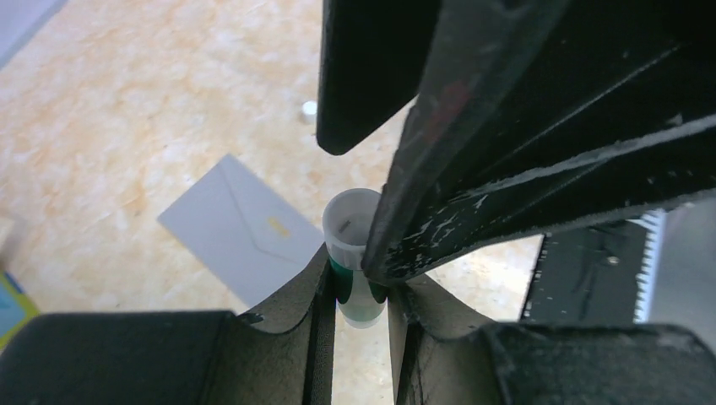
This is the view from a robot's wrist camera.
Operator: Estimate the distance from the camera to pixel (96,55). No need to be exact. Answer in a sentence.
Robot: It's about 476 millimeters away.
Operator: Depth of pixel (57,316) from the viewer? No need to be exact. Tell me briefly.
Robot: About 34 millimeters.
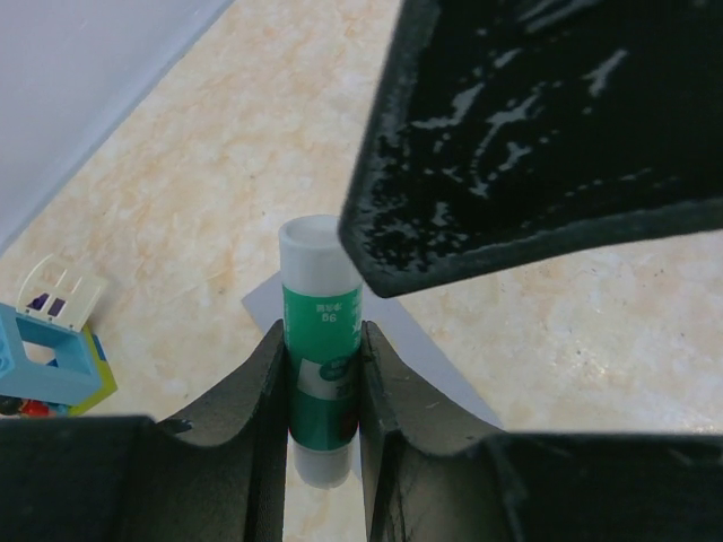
Operator: Estimate the distance from the camera to pixel (355,474). No need to be exact. Answer in a sentence.
Robot: It's about 376 millimeters away.
Operator: Depth of pixel (154,238) from the viewer? No need to be exact. Tell me briefly.
Robot: About 495 millimeters.
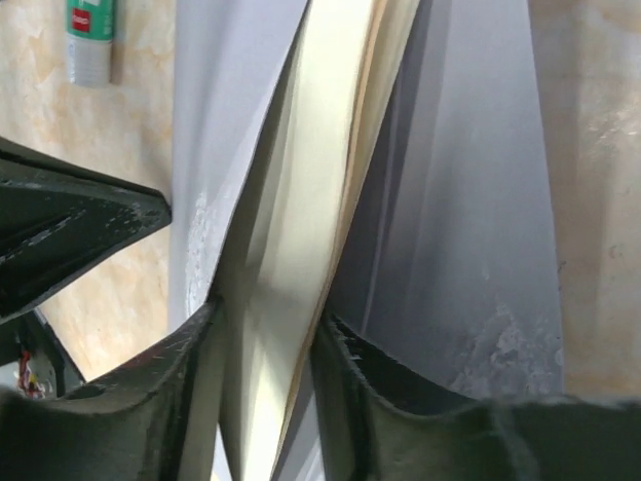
Operator: Estimate the distance from the camera to pixel (276,453). No need to be exact. Answer in a sentence.
Robot: It's about 138 millimeters away.
Operator: Depth of pixel (301,291) from the viewer? No need to be exact. Tell me briefly.
Robot: About 121 millimeters.
